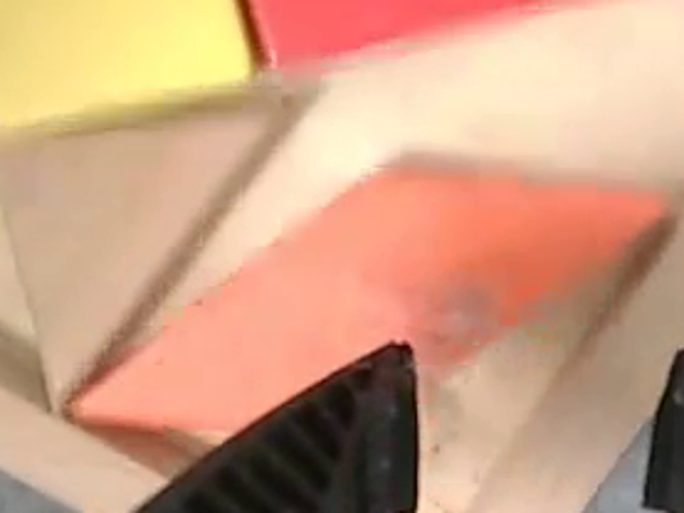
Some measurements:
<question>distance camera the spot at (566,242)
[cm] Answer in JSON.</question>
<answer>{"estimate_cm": 13.0}</answer>
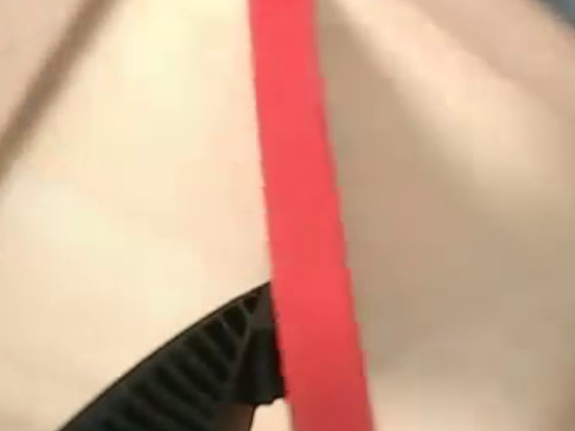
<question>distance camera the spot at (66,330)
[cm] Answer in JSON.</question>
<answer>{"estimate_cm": 13.1}</answer>
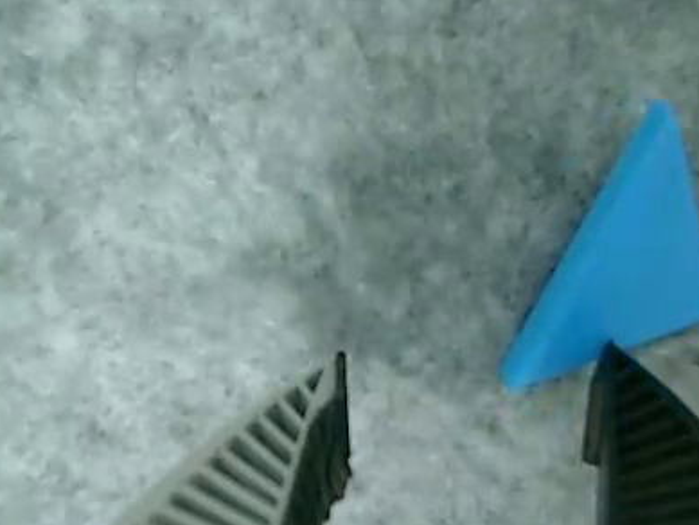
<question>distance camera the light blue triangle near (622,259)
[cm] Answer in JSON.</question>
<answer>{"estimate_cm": 11.5}</answer>
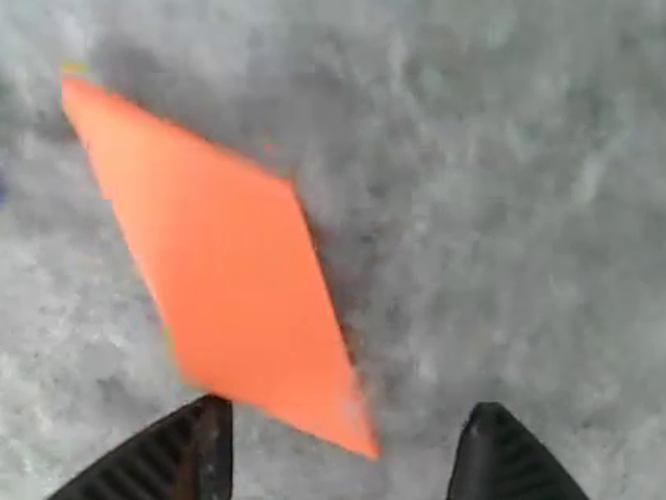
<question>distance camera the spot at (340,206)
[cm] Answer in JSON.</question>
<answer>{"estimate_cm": 11.6}</answer>
